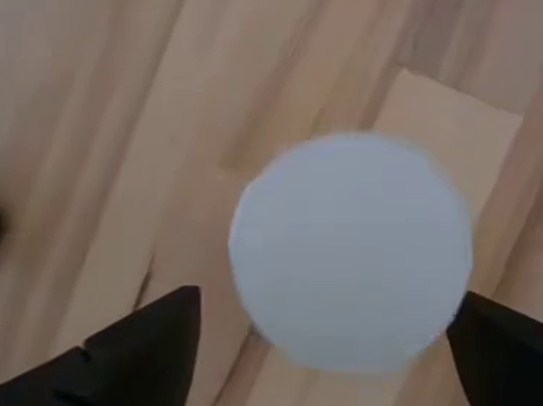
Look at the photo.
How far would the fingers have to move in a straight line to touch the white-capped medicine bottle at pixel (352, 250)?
roughly 0.045 m

